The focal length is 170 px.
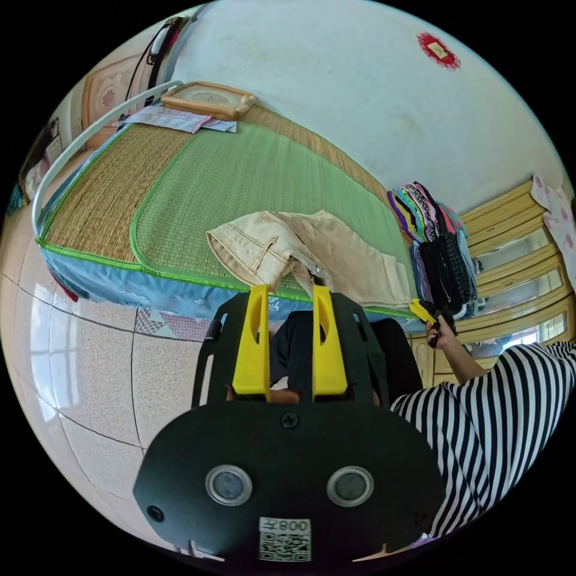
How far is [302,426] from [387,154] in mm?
1599

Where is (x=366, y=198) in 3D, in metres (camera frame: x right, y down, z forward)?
(0.475, -0.595, 0.924)

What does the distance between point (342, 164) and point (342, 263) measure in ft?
2.655

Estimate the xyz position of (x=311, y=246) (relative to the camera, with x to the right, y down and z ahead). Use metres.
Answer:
(0.061, -0.150, 0.537)

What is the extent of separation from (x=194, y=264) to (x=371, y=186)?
1300mm

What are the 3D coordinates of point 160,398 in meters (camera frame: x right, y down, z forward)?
(-0.770, 0.620, 0.689)

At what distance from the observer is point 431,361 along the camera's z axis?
1.472m

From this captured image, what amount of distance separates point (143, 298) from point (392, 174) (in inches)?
70.70

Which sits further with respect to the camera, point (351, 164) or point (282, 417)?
point (351, 164)

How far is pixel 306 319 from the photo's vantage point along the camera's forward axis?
49.5cm

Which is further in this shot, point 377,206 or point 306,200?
point 377,206

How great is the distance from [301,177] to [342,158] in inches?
24.06

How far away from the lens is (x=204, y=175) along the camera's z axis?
1.352 ft

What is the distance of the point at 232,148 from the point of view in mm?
492

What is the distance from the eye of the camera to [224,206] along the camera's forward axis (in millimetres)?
423

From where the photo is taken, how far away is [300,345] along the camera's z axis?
17.54 inches

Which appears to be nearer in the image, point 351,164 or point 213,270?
point 213,270

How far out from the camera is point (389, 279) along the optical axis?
2.546 feet

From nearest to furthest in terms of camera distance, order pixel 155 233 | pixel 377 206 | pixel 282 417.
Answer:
pixel 282 417 → pixel 155 233 → pixel 377 206

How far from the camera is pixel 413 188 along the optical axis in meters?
1.018

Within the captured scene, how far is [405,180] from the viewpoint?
110.7cm

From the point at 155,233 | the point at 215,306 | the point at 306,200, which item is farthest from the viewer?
the point at 306,200

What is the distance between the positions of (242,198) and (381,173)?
133.4cm
